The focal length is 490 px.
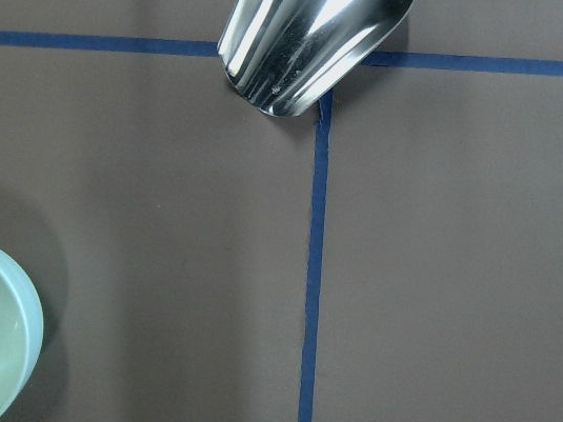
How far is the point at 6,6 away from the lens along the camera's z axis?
0.342m

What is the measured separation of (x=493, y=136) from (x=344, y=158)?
0.102 meters

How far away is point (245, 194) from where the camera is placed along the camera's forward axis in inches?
13.47

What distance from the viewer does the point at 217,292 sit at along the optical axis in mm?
351

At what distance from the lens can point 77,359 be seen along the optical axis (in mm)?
364

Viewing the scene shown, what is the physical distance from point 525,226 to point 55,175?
0.331 metres

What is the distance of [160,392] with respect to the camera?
0.361 m

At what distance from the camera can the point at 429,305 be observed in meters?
0.339

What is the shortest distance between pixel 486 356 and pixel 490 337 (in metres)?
0.014

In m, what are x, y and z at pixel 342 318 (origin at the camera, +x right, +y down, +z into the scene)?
(0.043, 0.076, 0.345)

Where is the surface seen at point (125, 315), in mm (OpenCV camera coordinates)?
(-112, 75, 358)

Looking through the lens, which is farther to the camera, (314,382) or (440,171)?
(314,382)

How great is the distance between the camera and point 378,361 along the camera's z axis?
34.6 centimetres

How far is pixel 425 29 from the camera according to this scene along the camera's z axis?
32.1 centimetres

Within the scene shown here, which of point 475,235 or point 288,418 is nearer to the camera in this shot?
point 475,235

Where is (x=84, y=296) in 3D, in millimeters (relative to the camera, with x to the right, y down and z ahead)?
(-142, 61, 359)

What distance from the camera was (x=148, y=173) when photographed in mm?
346

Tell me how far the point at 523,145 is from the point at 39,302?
1.139 feet

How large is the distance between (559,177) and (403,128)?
111 millimetres

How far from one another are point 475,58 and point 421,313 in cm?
17.9

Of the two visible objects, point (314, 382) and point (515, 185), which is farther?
point (314, 382)
